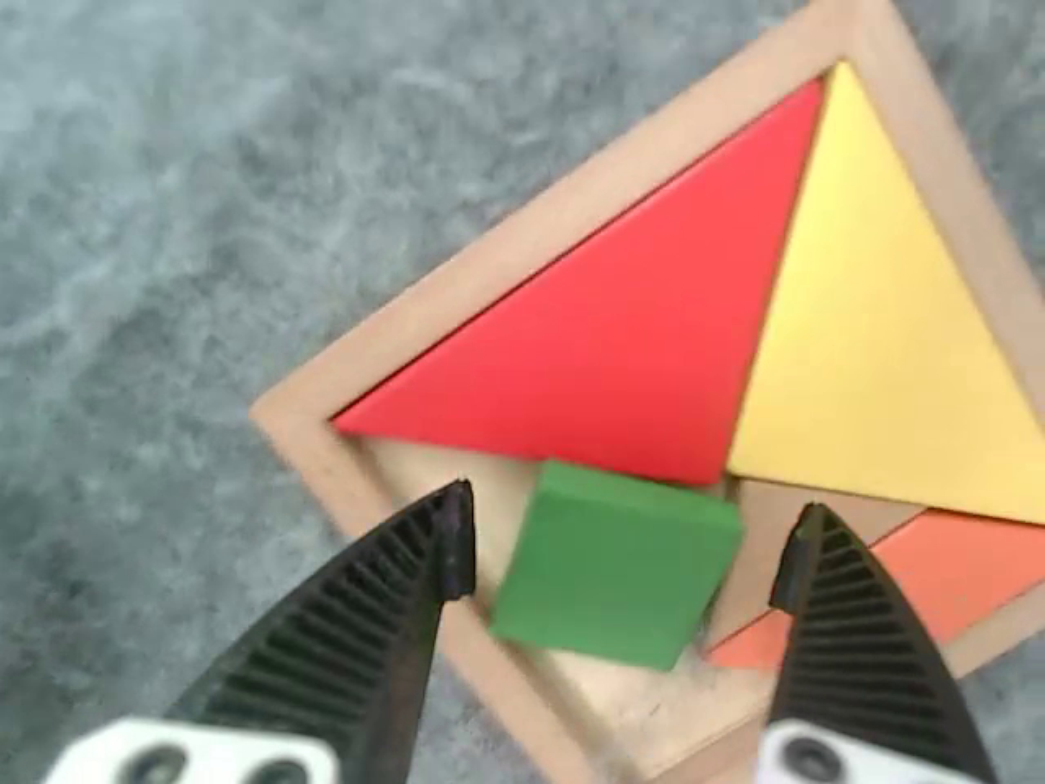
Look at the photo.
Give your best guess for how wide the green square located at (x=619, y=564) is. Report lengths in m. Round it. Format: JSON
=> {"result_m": 0.04}
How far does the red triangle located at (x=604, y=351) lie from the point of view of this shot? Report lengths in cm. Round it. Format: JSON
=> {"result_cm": 13}
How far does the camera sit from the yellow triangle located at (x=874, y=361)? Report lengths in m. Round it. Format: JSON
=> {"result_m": 0.13}
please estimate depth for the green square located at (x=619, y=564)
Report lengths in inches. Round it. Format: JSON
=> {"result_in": 5}
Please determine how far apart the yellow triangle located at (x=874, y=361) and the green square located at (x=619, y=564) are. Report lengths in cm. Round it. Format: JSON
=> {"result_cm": 6}
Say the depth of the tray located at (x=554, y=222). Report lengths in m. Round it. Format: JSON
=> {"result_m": 0.12}
